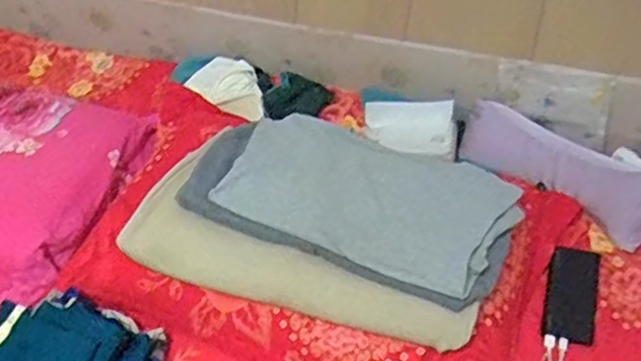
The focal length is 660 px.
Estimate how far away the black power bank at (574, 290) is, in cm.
97.0
